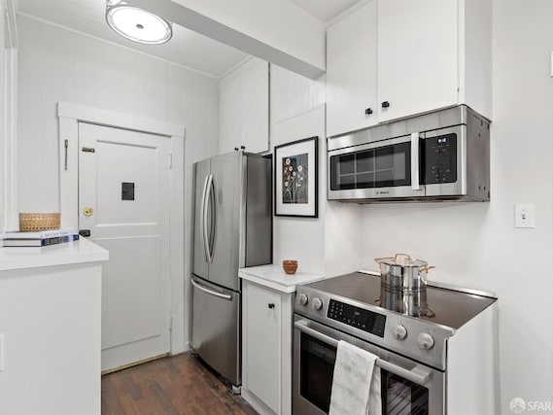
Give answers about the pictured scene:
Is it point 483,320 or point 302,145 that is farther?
point 302,145

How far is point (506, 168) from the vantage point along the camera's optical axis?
5.21 feet

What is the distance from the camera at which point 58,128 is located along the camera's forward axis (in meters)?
2.25

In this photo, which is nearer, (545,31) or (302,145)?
(545,31)

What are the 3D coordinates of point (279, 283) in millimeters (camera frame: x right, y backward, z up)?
(15, -1802, -459)

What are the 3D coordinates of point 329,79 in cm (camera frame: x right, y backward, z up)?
(35, -199, 85)

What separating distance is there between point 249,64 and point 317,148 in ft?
4.23

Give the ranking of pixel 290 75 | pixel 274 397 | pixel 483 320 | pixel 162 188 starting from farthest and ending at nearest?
pixel 162 188 > pixel 290 75 > pixel 274 397 > pixel 483 320

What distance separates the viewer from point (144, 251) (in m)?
2.66

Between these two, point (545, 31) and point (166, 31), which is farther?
point (166, 31)

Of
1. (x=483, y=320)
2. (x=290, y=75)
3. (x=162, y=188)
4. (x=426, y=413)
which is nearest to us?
(x=426, y=413)

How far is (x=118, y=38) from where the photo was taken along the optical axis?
8.06ft

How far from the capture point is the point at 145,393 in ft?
7.19

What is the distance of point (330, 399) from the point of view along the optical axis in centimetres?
147

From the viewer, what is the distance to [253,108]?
2671 millimetres

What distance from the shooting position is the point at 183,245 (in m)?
2.90

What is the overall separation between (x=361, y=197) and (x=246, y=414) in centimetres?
163

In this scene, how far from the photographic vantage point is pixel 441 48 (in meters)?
1.46

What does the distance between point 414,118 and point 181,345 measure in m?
2.76

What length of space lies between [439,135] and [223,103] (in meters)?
2.28

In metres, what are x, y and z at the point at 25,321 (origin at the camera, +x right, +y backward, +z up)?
(-0.78, -0.90, -0.36)

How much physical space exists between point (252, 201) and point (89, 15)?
1.83m

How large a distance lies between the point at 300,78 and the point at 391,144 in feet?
3.02
